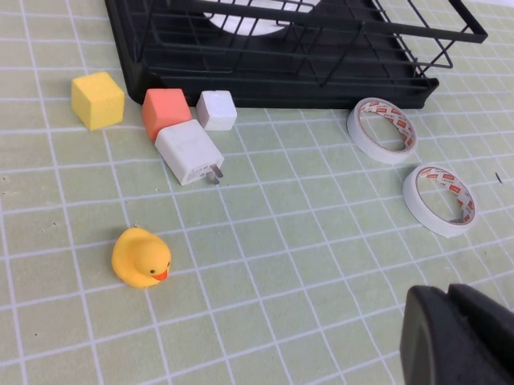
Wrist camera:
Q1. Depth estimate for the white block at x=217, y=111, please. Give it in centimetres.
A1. Approx. 50.5 cm.

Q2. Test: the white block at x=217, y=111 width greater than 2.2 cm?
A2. Yes.

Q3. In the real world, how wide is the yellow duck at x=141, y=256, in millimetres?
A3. Approx. 49 mm.

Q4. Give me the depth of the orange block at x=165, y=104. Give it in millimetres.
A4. Approx. 472 mm.

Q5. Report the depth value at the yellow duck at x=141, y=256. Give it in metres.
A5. Approx. 0.375 m.

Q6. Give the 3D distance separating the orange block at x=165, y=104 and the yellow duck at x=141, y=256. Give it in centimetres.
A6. Approx. 16.7 cm.

